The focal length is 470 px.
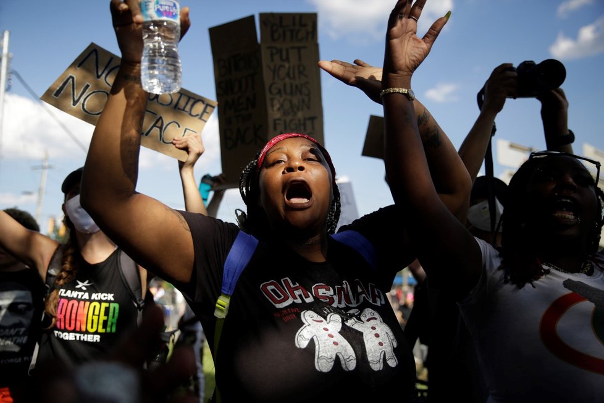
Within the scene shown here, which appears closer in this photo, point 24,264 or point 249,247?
point 249,247

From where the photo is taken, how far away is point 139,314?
263 cm

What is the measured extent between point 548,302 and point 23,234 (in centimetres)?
274

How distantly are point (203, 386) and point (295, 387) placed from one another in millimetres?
4699

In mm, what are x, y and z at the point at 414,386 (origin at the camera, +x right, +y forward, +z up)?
(408, 1686, -669)

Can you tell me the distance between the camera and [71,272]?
2.66 metres

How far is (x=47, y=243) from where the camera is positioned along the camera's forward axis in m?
2.81

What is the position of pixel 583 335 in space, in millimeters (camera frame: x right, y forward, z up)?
(915, 1512, -436)

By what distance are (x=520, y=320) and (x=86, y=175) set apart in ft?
4.72

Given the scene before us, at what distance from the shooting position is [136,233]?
1328mm

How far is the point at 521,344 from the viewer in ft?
5.09

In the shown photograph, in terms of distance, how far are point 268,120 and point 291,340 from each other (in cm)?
241

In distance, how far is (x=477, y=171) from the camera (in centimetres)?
214

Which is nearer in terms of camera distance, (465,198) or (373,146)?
(465,198)

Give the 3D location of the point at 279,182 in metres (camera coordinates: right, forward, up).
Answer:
(-0.08, 1.73, 0.07)

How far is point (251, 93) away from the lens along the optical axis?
3660 mm

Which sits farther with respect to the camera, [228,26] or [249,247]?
[228,26]

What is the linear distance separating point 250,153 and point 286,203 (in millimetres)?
1861

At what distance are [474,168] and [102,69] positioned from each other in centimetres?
202

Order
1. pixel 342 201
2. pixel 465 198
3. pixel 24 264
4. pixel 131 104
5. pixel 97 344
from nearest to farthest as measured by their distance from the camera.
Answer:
pixel 131 104
pixel 465 198
pixel 97 344
pixel 24 264
pixel 342 201

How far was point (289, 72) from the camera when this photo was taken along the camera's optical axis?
11.9 feet

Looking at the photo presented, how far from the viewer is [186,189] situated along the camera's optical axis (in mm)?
2469

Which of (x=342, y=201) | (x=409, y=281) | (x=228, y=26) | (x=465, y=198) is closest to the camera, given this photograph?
(x=465, y=198)
